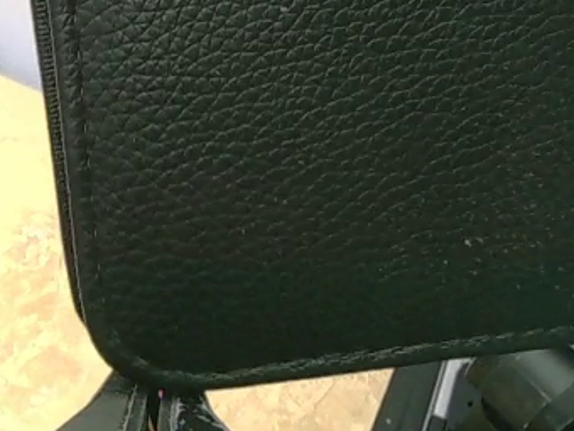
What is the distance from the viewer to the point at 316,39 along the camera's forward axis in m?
0.107

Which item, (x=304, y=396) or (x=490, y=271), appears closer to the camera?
(x=490, y=271)

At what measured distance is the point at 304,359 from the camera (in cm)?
11.6

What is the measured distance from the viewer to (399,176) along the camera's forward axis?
11.5cm

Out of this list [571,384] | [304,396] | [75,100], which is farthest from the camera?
[304,396]

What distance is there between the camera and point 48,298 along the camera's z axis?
0.534 m

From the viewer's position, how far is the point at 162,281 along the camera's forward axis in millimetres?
106

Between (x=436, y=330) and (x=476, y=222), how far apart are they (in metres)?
0.020

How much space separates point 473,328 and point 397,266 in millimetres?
20

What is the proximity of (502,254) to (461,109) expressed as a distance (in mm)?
27

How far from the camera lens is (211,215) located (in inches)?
4.22

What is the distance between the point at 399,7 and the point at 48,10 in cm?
5.4

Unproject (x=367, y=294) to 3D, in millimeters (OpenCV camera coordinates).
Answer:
(14, 14, 117)

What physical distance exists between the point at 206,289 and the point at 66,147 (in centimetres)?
3.2

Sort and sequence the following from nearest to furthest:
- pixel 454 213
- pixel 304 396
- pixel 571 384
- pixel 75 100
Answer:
pixel 75 100 < pixel 454 213 < pixel 571 384 < pixel 304 396

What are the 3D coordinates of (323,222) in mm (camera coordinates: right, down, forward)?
(6, 1, 113)

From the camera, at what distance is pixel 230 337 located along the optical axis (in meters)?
0.111

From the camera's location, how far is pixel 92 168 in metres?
0.101

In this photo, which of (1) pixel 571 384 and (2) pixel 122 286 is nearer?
(2) pixel 122 286

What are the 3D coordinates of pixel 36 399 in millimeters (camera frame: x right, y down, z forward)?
(-182, 134, 452)

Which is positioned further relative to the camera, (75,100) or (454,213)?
(454,213)

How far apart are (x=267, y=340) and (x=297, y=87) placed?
0.043 m

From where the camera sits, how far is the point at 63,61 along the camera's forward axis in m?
0.097
